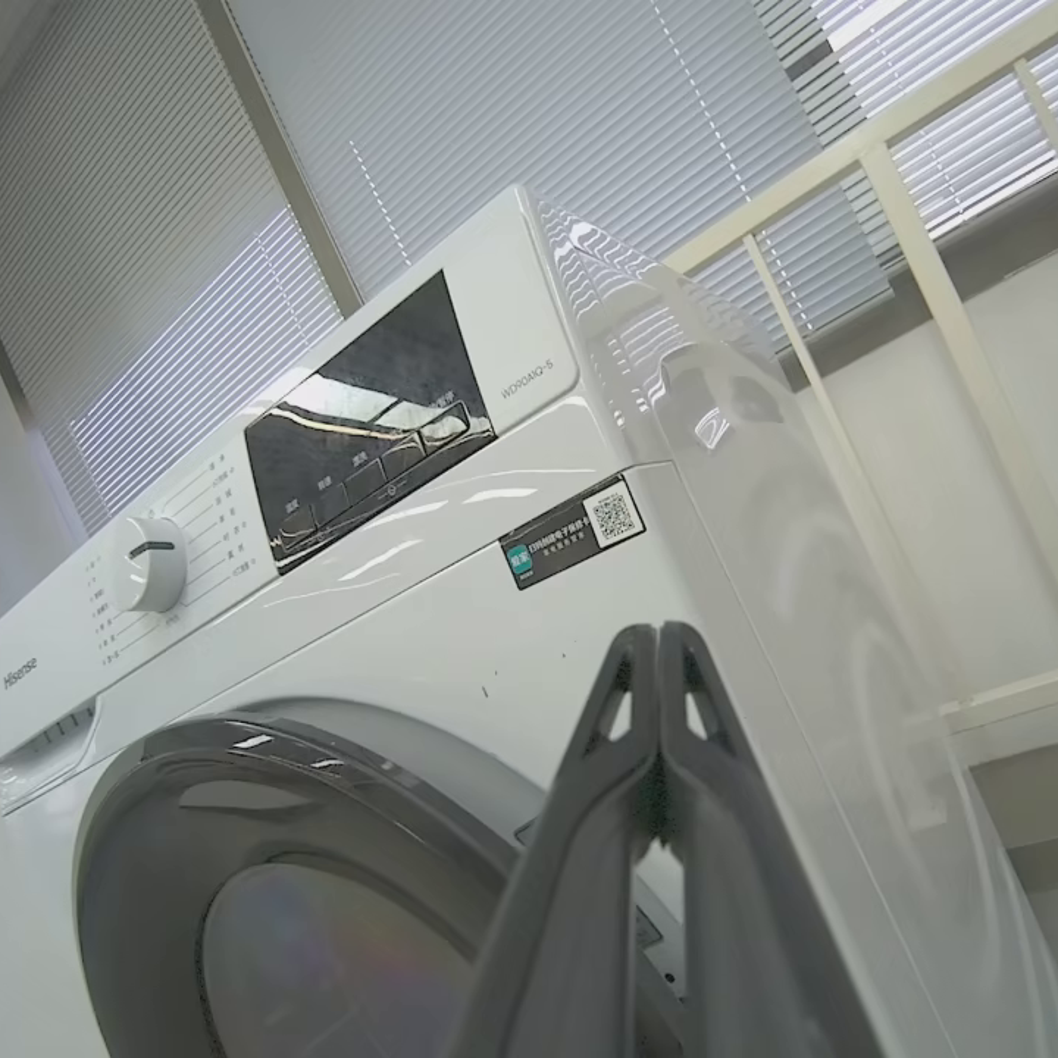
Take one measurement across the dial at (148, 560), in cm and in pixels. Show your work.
Real size ≈ 5.2 cm
Edges: (148, 517), (148, 610)
Apparent size = 610 - 517 = 93 px
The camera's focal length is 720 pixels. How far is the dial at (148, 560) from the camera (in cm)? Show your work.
Distance from the camera = focal length × real size / apparent size = 720 × 5.2 / 93 = 40.3 cm
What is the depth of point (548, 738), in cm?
30.3
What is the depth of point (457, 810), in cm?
28.0
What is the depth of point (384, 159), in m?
1.27
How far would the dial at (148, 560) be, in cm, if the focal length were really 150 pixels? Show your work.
Distance from the camera = focal length × real size / apparent size = 150 × 5.2 / 93 = 8.4 cm
